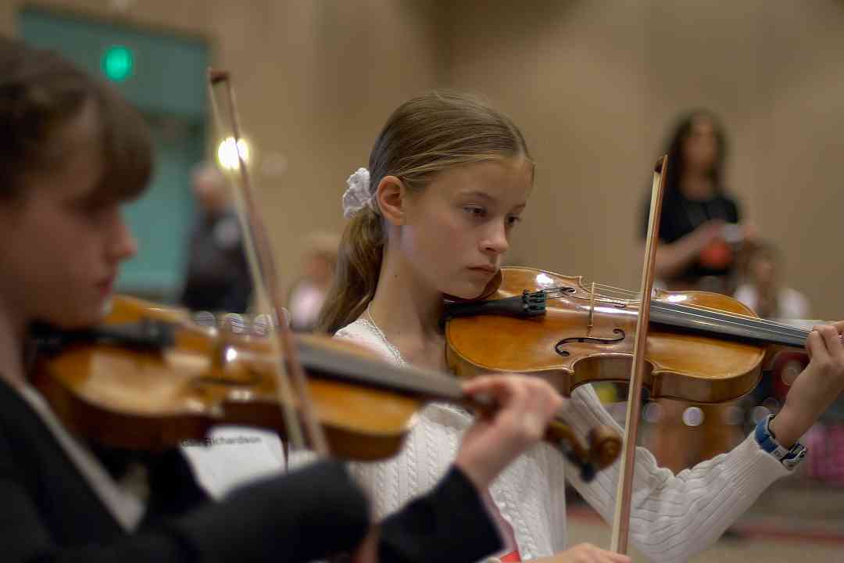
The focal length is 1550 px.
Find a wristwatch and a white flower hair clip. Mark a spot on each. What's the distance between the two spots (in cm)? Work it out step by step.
Wristwatch: pixel (776, 446), depth ≈ 208.7 cm
White flower hair clip: pixel (357, 193), depth ≈ 226.8 cm
Difference across the image ≈ 67.2 cm
Depth difference = 226.8 - 208.7 = 18.1 cm
Straight-line distance = √(difference across the image² + depth difference²) = √(67.2² + 18.1²) = 69.6 cm
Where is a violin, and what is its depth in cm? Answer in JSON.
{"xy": [240, 389], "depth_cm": 161.4}
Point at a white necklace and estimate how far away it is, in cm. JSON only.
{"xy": [381, 336], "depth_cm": 215.7}
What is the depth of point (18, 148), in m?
1.524
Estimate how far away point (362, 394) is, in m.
1.637
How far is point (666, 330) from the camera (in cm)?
219.1
